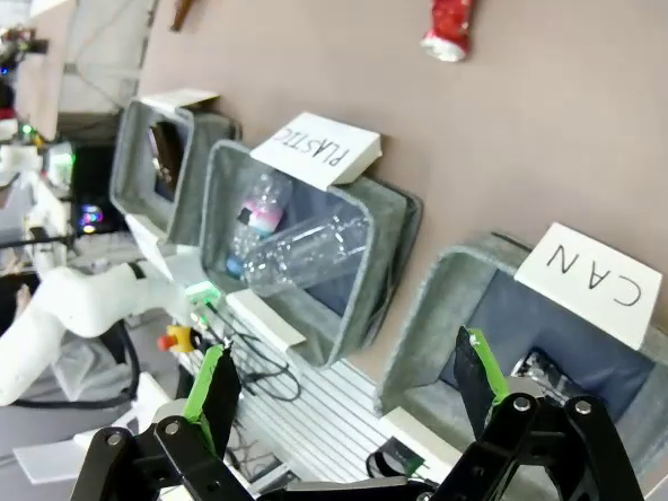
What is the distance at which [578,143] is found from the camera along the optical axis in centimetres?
31.9

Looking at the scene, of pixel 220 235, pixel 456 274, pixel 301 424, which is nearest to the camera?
pixel 456 274

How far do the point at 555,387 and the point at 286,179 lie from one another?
1.356ft

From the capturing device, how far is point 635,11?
24.3 cm

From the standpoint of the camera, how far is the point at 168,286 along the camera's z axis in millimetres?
944

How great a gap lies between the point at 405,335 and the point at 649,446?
0.915 ft

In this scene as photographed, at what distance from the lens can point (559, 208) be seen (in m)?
0.343

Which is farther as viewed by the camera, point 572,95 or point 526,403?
point 572,95

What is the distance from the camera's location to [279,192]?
1.824ft

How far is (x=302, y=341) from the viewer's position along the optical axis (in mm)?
535

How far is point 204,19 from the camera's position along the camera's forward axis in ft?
2.200

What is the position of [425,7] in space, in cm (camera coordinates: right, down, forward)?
(10.5, -27.1, 39.8)

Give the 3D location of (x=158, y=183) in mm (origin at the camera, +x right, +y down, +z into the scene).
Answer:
(-375, -145, 821)

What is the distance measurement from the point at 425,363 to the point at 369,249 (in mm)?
154

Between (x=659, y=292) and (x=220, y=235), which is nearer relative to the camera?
(x=659, y=292)

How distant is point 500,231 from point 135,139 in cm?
72.9

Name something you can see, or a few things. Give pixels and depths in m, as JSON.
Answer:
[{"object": "sign", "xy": [594, 279], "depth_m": 0.284}]

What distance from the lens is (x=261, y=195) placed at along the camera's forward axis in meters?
0.574
